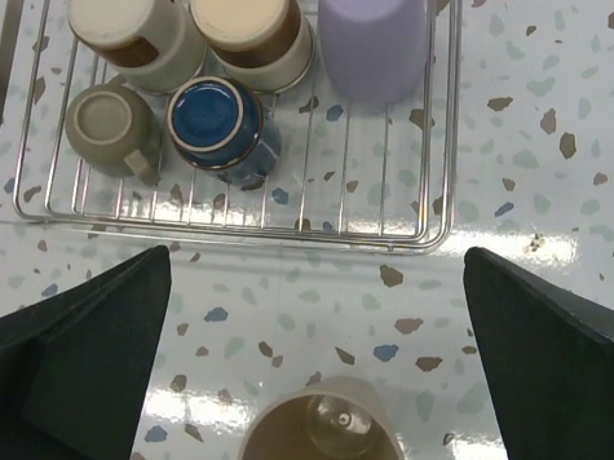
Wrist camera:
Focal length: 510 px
Query: Which answer, left or right, is the mistaken side of the gripper where the dark blue mug sits in the camera view?
Result: right
Query: If a detector's box slid from the lavender cup onto the dark blue mug by mistake, did it slide left or right?
Result: left
